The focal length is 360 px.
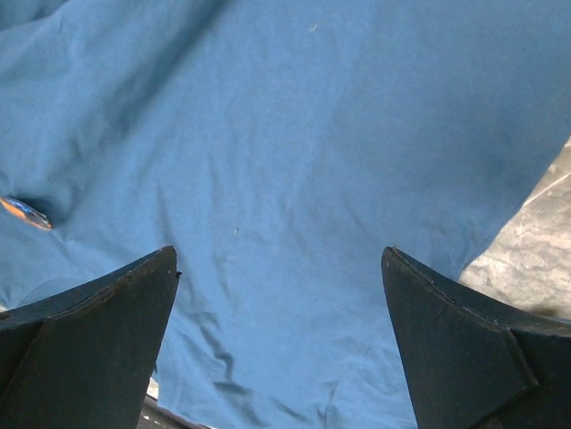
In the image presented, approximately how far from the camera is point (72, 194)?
12.23 inches

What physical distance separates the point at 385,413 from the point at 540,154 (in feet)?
0.816

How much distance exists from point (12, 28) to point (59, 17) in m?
0.046

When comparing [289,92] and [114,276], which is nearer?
[114,276]

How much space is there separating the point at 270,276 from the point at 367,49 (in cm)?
18.3

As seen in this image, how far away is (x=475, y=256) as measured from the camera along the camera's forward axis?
255mm

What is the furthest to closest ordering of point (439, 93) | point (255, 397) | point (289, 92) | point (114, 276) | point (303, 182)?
point (255, 397), point (303, 182), point (289, 92), point (439, 93), point (114, 276)

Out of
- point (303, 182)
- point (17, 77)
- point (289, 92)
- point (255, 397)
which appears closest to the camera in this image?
point (289, 92)

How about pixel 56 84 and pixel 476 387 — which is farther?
pixel 56 84

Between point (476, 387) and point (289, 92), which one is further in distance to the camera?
point (289, 92)

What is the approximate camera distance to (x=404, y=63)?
0.220 meters

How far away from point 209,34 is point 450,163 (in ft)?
0.601

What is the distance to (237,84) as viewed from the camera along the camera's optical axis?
247mm

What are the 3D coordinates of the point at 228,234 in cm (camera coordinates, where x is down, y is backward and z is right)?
(1.6, -29.1, -4.6)

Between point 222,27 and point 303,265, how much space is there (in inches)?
7.13

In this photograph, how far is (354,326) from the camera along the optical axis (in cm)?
29.4

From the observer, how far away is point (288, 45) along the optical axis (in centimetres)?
23.1

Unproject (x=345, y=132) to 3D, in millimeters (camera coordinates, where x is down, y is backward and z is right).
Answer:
(-56, -243, 41)

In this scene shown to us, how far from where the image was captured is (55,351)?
0.075 m

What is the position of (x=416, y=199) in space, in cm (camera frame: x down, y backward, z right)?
(-1.1, -24.8, 9.2)

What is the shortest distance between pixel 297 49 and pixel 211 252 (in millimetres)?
170

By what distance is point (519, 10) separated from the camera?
198mm

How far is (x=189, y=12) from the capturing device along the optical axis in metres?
0.236
